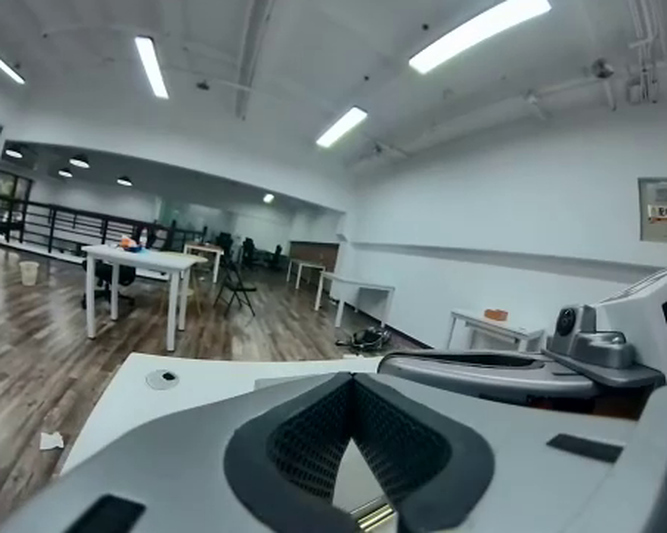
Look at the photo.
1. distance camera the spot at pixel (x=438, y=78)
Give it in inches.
I'd estimate 75.8 in.
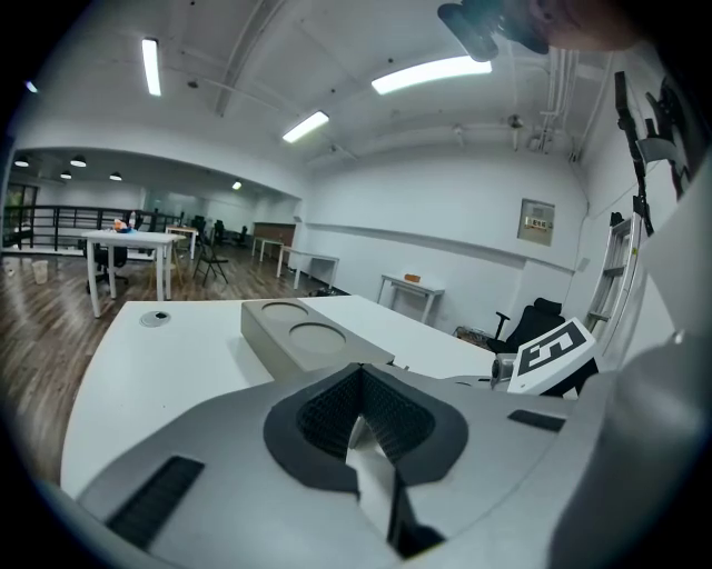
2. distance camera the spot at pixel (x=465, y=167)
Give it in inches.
I'd estimate 76.4 in.
